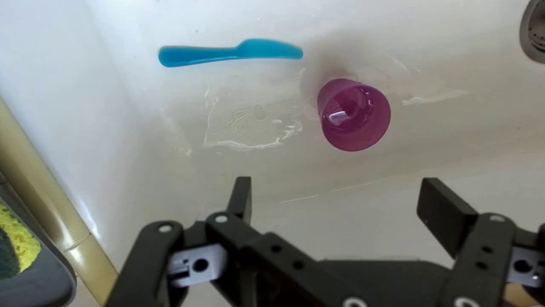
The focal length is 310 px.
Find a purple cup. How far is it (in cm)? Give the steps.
Pixel: (354, 113)
Edges: (317, 106), (387, 127)
Apparent size = √((387 - 317)² + (127 - 106)²) = 73 px
Real size ≈ 8.7 cm
Distance from the camera = focal length × real size / apparent size = 310 × 8.7 / 73 = 36.9 cm
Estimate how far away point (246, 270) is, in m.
0.09
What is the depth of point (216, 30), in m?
0.37
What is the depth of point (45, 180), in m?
0.27
